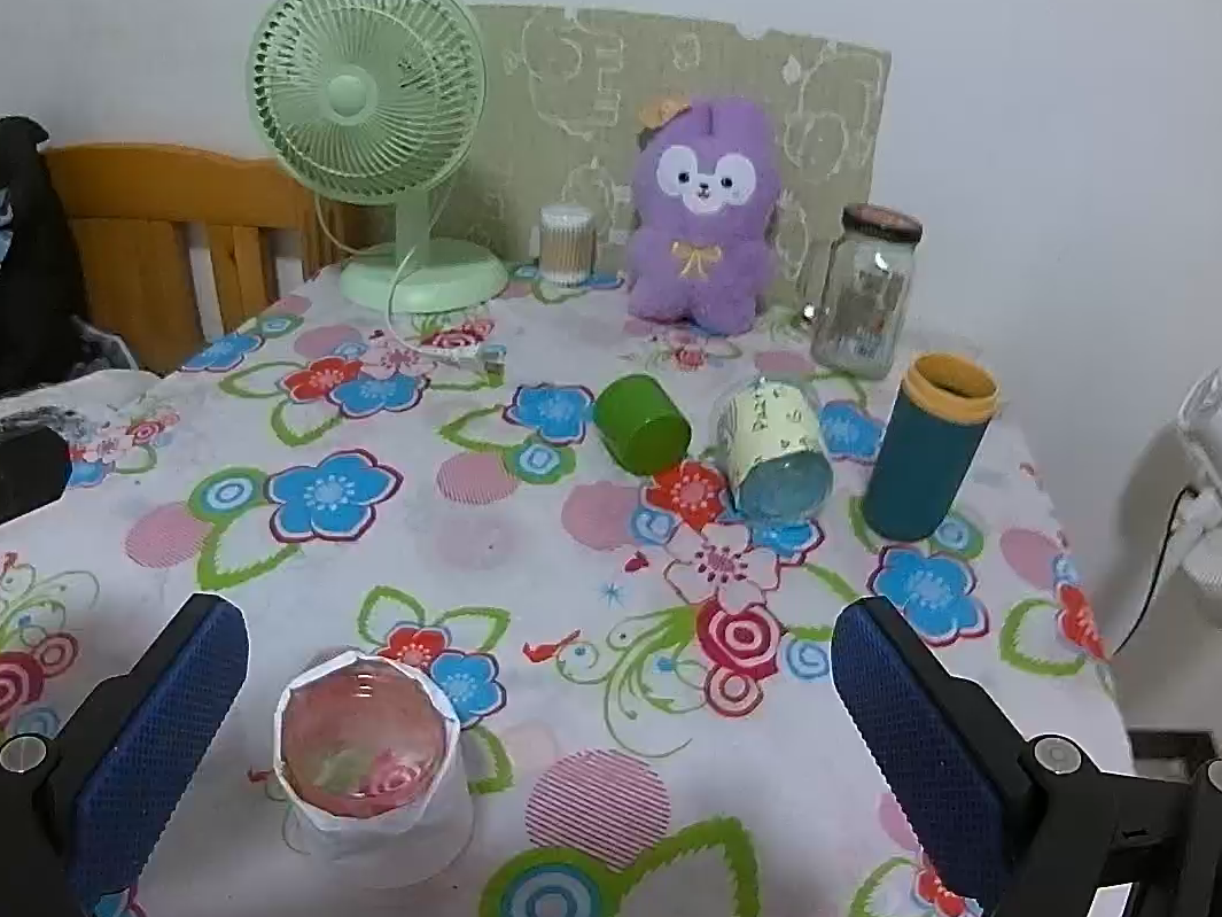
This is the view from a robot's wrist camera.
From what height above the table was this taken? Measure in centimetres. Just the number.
27.0
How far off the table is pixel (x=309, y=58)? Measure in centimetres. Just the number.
24.0
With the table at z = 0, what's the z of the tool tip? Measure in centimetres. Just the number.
17.2
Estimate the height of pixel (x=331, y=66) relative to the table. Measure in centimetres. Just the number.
23.4
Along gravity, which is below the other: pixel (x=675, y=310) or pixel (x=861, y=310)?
pixel (x=675, y=310)
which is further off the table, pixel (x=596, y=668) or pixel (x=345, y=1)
pixel (x=345, y=1)
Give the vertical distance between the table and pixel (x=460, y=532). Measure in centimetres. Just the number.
0.0
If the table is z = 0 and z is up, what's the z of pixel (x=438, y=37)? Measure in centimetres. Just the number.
25.4
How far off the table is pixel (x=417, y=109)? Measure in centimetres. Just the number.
19.5
